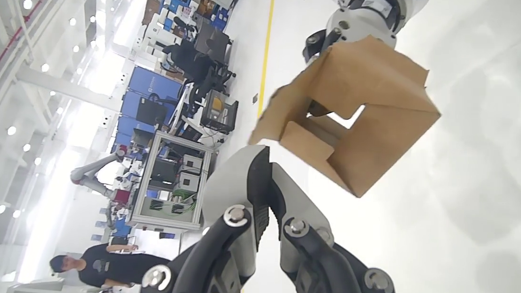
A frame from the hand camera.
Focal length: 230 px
A gripper closing on the carton needs an opening of about 9.3 centimeters.
